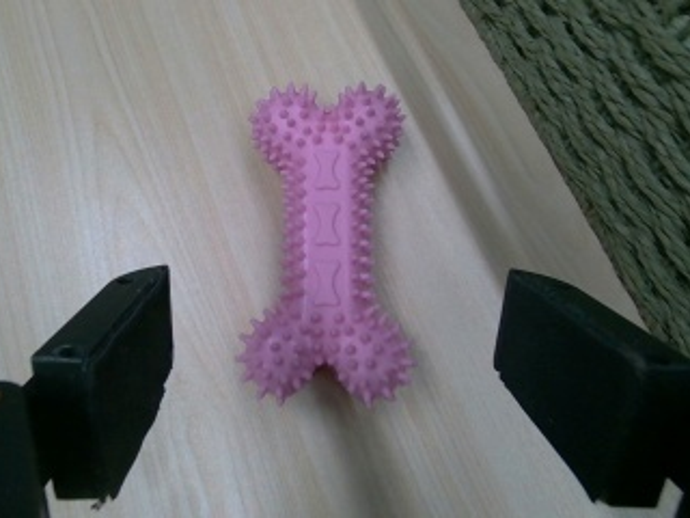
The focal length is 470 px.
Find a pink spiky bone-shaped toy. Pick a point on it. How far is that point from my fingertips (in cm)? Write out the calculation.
Where the fingertips would meet: pixel (324, 294), depth ≈ 11.2 cm
Pink spiky bone-shaped toy: pixel (324, 145), depth ≈ 17.0 cm
Forward = object depth - fingertip depth = 17.0 - 11.2 = 5.8 cm
Right of the fingertips ≈ 0.5 cm
Down from the fingertips ≈ -5.0 cm
Total distance = √(forward² + right² + down²) = √(5.8² + 0.5² + (-5.0)²) = 7.7 cm
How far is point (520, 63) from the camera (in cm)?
18.7
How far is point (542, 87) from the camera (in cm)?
18.0
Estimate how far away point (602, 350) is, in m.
0.070
